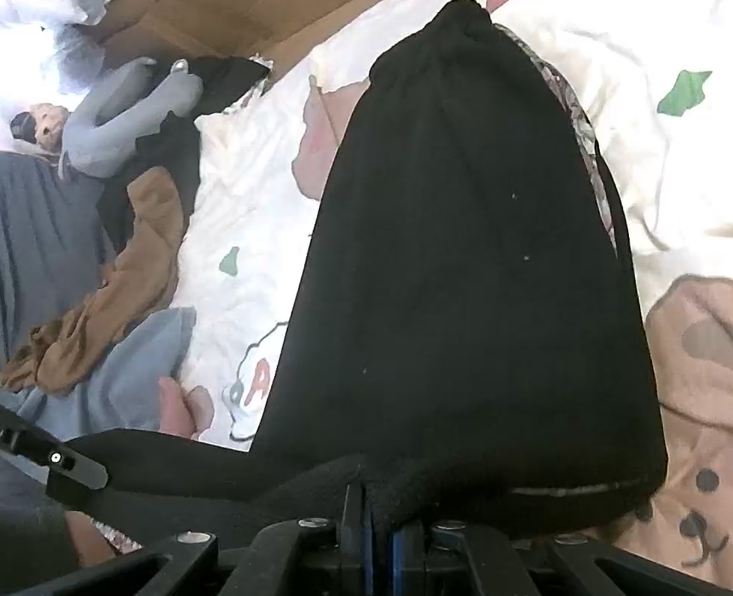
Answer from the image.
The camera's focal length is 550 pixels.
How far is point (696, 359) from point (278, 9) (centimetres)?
77.3 centimetres
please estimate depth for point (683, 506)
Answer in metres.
0.194 metres
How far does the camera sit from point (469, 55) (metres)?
0.351 metres
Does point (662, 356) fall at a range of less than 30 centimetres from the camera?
Yes
